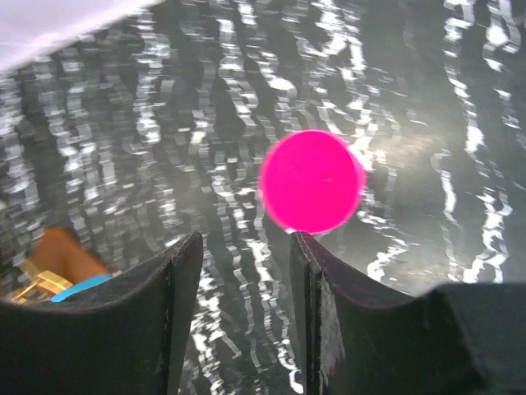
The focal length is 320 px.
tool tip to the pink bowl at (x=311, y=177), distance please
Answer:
12.6 centimetres.
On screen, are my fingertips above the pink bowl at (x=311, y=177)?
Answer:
No.
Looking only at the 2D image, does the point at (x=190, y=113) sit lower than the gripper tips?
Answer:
No.
